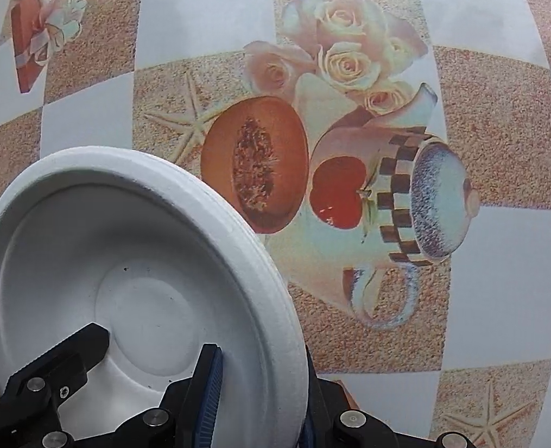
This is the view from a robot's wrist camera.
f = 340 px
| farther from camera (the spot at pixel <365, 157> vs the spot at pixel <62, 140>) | The spot at pixel <62, 140> |
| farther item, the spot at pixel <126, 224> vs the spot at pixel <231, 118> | The spot at pixel <231, 118> |
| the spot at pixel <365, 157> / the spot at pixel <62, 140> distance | 16.7 centimetres |
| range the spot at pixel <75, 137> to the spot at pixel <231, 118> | 9.4 centimetres |
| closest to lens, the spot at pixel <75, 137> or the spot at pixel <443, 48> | The spot at pixel <443, 48> |
